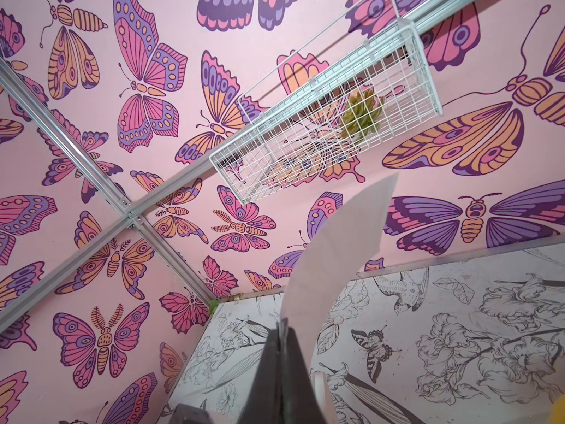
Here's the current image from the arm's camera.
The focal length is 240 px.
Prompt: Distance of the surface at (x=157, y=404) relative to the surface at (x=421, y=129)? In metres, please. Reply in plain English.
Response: The surface at (x=421, y=129) and the surface at (x=157, y=404) are 0.897 m apart.

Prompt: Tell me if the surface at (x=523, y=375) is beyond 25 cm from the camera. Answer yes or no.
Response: Yes

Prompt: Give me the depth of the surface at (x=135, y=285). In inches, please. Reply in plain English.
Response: The surface at (x=135, y=285) is at a depth of 27.8 in.

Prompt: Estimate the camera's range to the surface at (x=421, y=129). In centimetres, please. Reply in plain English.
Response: From the viewpoint of this photo, the surface at (x=421, y=129) is 40.3 cm away.

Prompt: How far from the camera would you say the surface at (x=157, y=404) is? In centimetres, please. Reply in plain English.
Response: The z-distance from the camera to the surface at (x=157, y=404) is 66.6 cm.

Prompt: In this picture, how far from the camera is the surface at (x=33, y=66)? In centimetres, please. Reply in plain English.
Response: In camera coordinates, the surface at (x=33, y=66) has a depth of 56.1 cm.

